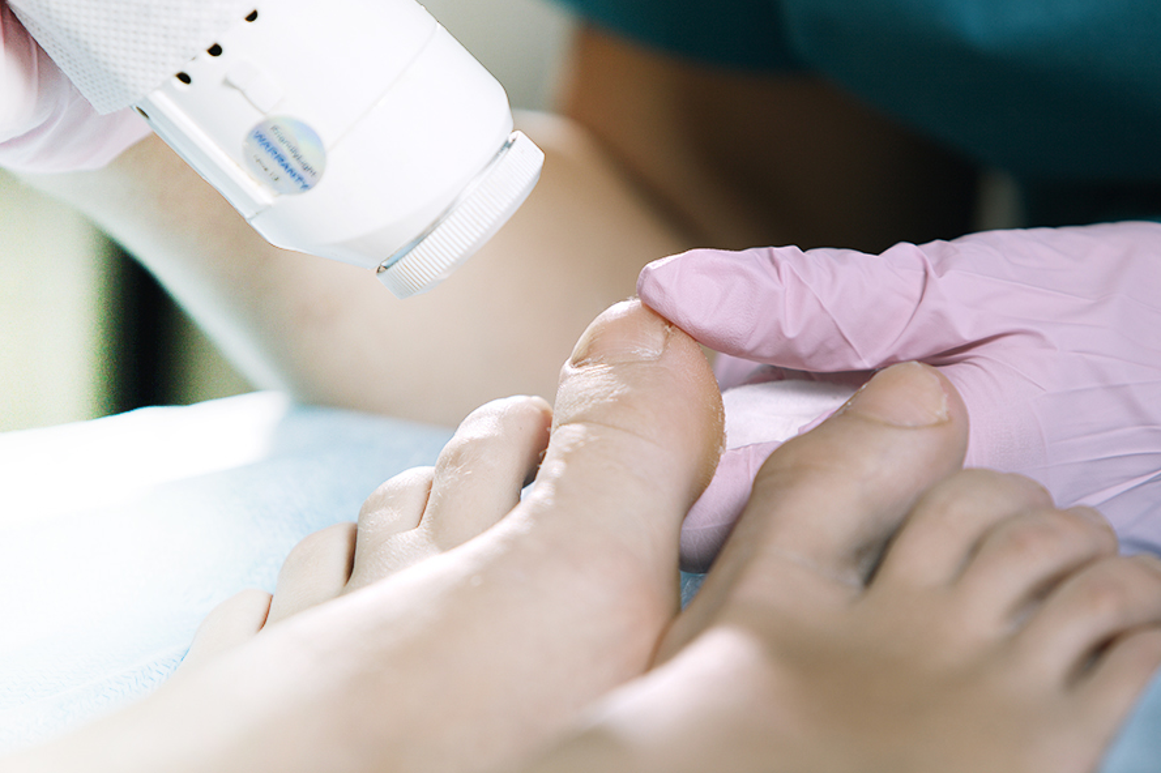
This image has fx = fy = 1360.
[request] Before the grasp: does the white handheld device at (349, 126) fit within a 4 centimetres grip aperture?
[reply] no
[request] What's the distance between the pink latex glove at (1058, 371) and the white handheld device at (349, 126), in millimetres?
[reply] Approximately 177 millimetres.
